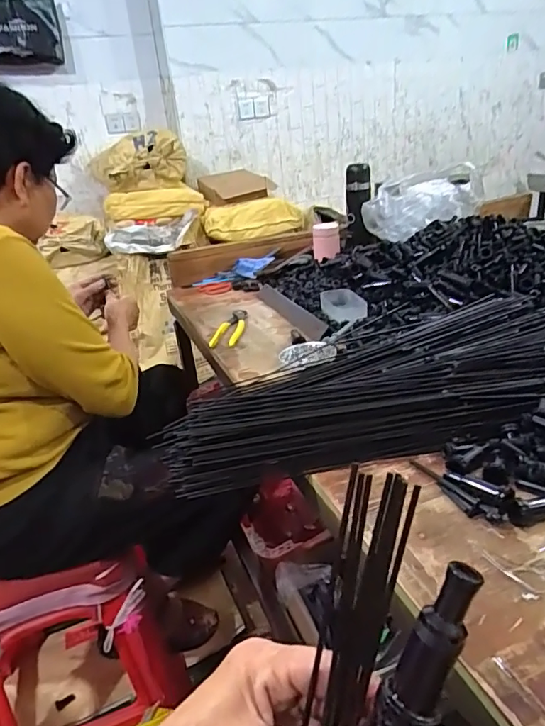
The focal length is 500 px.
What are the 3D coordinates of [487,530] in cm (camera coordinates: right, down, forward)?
(18.9, 14.8, 44.4)

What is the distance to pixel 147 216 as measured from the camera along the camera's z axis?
85.96 inches

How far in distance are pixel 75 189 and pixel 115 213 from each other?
16.96 inches

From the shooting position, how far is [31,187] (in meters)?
0.80

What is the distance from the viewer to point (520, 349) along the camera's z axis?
0.63 m

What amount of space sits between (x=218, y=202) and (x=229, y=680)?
2.14 m

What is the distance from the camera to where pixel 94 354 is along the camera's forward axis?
0.77m

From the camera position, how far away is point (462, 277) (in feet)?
2.90

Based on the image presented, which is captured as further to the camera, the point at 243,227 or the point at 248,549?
the point at 243,227

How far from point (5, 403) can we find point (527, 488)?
674 millimetres

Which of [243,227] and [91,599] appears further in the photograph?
[243,227]

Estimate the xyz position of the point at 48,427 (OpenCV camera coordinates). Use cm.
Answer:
(-34.0, 9.8, 76.7)

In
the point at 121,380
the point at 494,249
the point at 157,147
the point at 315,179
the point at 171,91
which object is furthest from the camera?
the point at 315,179

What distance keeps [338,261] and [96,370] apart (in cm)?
56.5

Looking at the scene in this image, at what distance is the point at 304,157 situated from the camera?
261.5cm

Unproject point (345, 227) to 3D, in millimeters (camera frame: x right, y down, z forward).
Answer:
(188, -349, 1294)

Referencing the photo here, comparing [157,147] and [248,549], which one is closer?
[248,549]

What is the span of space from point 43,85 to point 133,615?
238.6 centimetres

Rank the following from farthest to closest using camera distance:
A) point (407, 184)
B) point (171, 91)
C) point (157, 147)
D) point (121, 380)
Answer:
1. point (171, 91)
2. point (157, 147)
3. point (407, 184)
4. point (121, 380)

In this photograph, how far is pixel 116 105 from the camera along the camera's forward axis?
2431 millimetres

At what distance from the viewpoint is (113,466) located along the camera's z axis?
830 mm

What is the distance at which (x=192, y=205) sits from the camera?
2192 millimetres

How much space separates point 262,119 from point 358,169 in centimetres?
149.0
